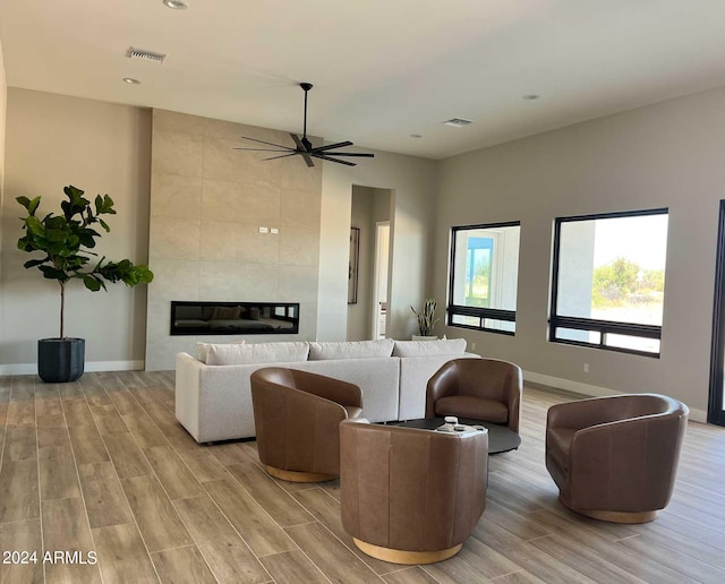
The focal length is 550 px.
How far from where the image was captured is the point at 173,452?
4.16 metres

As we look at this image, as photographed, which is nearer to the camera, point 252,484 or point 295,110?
point 252,484

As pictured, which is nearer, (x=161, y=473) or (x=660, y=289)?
(x=161, y=473)

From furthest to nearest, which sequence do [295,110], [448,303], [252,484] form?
[448,303] > [295,110] > [252,484]

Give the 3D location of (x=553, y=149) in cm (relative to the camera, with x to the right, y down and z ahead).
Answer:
(261, -195, 755)

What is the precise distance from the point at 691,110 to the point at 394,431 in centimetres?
545

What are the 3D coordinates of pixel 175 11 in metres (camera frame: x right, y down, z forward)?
(-1.51, -2.26, 4.45)

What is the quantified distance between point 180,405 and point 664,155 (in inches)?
226

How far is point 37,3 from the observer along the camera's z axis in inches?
174

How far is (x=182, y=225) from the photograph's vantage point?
750 centimetres

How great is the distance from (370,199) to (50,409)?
23.4ft

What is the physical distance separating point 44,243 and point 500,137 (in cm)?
614

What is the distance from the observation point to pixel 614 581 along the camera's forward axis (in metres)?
2.56

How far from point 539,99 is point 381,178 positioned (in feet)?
11.4

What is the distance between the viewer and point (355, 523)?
8.86ft

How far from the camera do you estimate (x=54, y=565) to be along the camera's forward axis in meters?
2.51

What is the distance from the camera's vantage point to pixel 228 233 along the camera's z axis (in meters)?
7.83

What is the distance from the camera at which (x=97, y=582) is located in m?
2.38

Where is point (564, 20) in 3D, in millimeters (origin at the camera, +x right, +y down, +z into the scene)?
(1593, -2138, 4348)

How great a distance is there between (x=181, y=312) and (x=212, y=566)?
5.42m

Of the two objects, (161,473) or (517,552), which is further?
(161,473)

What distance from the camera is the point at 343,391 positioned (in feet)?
13.3

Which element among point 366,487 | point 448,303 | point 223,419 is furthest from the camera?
point 448,303
